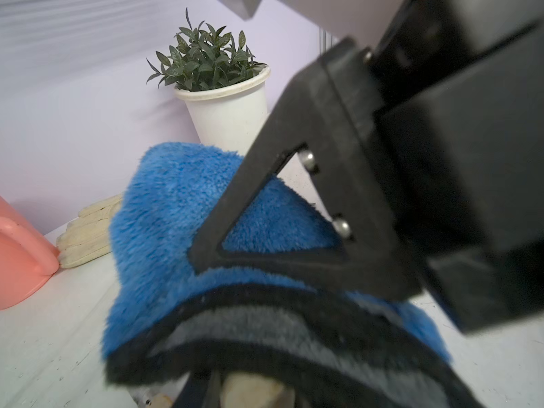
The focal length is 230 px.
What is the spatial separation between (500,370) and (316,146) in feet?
0.779

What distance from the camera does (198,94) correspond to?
32.9cm

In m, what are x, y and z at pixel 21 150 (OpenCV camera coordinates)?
(-0.397, -0.080, 0.342)

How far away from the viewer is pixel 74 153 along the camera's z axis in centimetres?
38.8

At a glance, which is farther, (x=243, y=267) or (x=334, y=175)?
(x=243, y=267)

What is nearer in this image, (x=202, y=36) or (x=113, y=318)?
(x=113, y=318)

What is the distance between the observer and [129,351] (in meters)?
0.077

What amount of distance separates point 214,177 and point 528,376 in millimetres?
258

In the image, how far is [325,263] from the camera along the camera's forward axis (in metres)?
0.076

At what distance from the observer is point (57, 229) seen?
1.257ft

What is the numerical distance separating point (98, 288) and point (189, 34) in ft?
1.149

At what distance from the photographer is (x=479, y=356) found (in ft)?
0.621

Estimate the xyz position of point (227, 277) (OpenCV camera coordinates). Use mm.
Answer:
(-17, 26, 85)

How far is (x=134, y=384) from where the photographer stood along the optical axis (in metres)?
0.071

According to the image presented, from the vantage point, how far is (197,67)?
329mm

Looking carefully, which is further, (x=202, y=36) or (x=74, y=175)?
(x=74, y=175)

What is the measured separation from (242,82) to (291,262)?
0.321 meters

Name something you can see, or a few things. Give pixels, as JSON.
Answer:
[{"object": "sickle", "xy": [254, 388]}]
